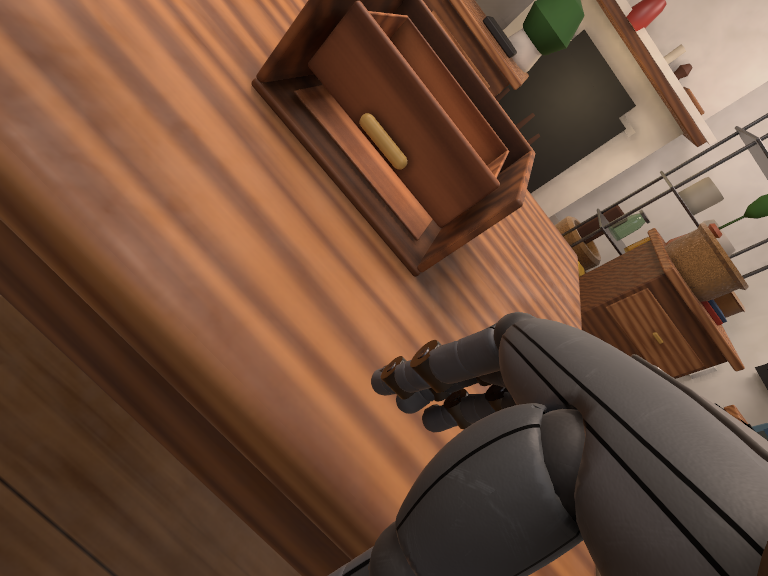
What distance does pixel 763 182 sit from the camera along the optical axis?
362.3 cm

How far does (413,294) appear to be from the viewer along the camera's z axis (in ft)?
1.271

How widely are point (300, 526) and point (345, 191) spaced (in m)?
0.267

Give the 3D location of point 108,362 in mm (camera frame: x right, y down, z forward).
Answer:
(-185, 50, 291)

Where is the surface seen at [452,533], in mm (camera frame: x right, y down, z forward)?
(12, 42, 74)

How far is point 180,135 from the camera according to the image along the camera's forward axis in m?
0.282

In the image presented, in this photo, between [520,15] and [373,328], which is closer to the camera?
[373,328]

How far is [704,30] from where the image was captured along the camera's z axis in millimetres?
3134

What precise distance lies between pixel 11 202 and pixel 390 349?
237 millimetres

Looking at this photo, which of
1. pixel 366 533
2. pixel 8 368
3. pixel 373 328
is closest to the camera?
pixel 366 533

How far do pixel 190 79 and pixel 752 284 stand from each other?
4.921 meters

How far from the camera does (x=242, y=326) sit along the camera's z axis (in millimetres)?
244

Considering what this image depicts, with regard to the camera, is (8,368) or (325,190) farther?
(8,368)

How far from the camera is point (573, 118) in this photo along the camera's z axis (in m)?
3.614

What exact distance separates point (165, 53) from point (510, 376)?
338 millimetres

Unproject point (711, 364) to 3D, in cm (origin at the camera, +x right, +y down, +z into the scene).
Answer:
(186.2, 43.5, 245.8)

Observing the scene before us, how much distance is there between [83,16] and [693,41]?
415.4 centimetres

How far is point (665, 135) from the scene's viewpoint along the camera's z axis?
351.6 centimetres

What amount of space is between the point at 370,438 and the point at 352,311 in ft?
0.299

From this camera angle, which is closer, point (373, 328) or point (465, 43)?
point (373, 328)

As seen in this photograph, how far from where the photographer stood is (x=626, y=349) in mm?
2591

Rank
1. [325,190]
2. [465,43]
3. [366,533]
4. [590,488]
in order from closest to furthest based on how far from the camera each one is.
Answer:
[590,488]
[366,533]
[325,190]
[465,43]

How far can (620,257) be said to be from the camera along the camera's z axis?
2.778m
